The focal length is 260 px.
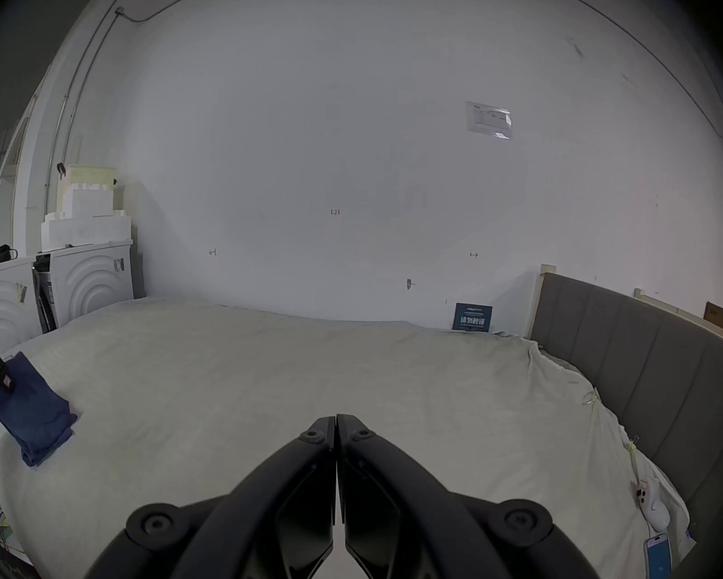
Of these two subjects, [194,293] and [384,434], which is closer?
[384,434]

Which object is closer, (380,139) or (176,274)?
(380,139)

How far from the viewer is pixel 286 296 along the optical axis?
1167 millimetres

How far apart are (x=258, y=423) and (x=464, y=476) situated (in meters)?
0.384

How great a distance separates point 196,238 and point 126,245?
19.85 inches

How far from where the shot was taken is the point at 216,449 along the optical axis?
0.328 metres

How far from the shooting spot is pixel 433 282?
1.090m

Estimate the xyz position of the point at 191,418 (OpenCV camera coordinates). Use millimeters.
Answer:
(-331, 249, 382)

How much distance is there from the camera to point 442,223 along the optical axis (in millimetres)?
1042

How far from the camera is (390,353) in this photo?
78.1cm

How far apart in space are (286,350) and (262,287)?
0.543 meters

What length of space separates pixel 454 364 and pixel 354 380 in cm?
32.3

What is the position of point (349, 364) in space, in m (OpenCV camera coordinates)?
(-0.033, 0.207, 0.689)

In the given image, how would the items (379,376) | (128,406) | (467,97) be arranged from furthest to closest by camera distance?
(467,97), (379,376), (128,406)

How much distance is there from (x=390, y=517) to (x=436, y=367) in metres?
0.701

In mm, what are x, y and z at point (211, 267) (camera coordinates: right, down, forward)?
(-779, -124, 1186)

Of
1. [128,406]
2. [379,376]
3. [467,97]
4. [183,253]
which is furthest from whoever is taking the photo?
[183,253]

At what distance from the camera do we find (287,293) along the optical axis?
1.164 meters

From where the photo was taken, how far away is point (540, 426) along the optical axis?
0.418 metres

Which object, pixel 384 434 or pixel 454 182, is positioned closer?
pixel 384 434

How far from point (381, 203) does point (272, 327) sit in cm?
67.3

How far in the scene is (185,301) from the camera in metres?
1.122

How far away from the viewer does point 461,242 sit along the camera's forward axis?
3.434ft
